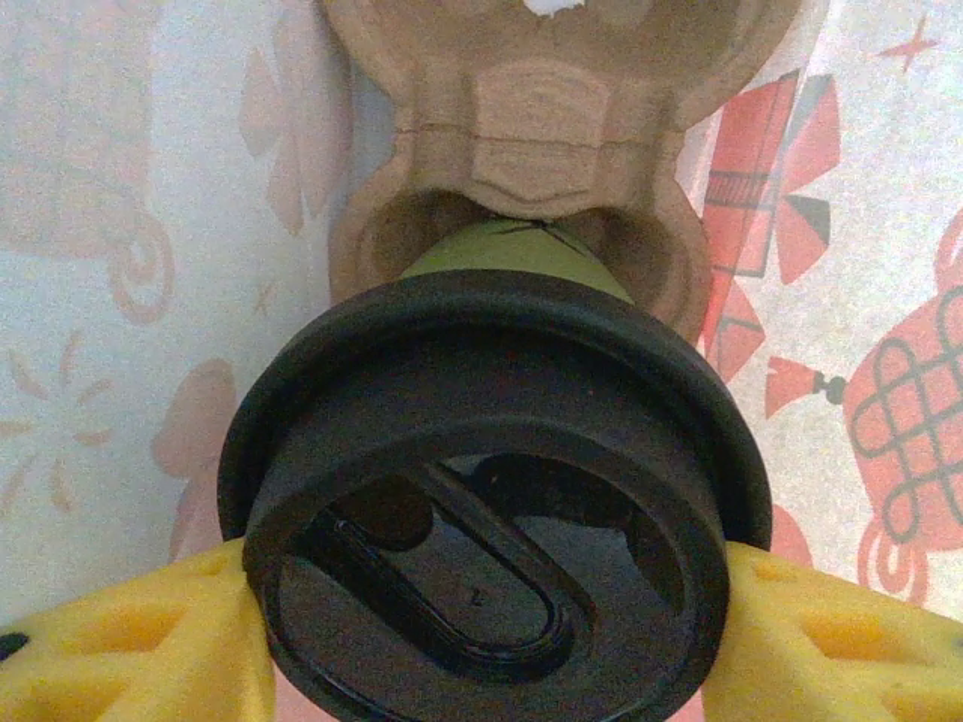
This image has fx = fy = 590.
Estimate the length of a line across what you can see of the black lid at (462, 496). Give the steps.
Physical size ≈ 8.6 cm
Opposite edges: (218, 496), (768, 496)
Size in pixels = 768 - 218 = 550 px
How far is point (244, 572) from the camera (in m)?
0.08
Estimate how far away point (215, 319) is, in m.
0.11
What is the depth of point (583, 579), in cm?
8.1
